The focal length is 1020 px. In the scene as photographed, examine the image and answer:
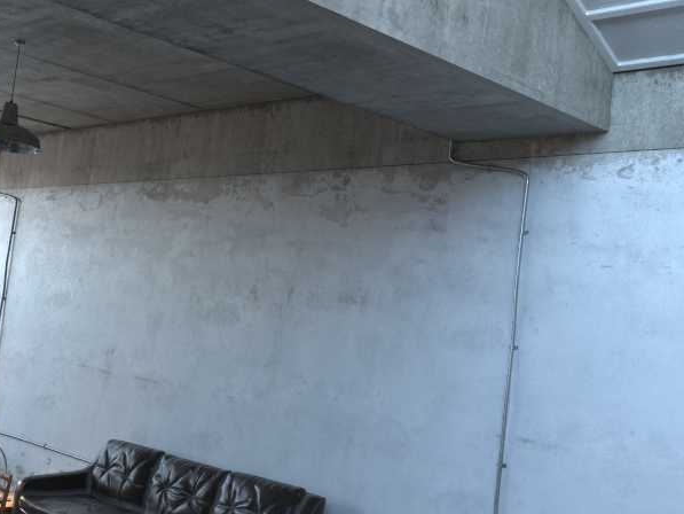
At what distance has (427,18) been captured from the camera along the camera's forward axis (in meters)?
4.72

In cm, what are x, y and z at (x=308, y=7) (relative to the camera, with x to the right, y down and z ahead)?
(-14, -105, 426)

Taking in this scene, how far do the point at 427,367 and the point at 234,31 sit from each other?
278cm

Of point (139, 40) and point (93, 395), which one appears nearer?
point (139, 40)

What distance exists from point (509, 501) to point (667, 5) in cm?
292

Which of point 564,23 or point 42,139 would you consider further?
point 42,139

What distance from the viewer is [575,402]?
581 cm

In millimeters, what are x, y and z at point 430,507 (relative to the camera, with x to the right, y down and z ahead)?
(552, 1570, 6417)

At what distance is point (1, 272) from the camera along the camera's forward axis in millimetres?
10770

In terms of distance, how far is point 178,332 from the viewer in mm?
8476

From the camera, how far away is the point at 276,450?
7.45 metres

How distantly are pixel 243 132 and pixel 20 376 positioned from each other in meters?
3.83

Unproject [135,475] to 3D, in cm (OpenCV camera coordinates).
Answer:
(-161, 171, 794)

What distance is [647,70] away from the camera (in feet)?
18.9

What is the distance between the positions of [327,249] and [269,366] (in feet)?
3.31

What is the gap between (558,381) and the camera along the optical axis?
5901 millimetres

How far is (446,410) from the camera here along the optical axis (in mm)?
6431

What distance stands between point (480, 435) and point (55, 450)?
486 cm

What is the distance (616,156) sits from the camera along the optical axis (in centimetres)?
584

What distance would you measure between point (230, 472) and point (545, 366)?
8.60 feet

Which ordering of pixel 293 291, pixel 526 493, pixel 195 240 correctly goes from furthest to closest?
pixel 195 240
pixel 293 291
pixel 526 493

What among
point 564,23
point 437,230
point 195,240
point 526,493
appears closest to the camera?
point 564,23

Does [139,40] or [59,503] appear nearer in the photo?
[139,40]
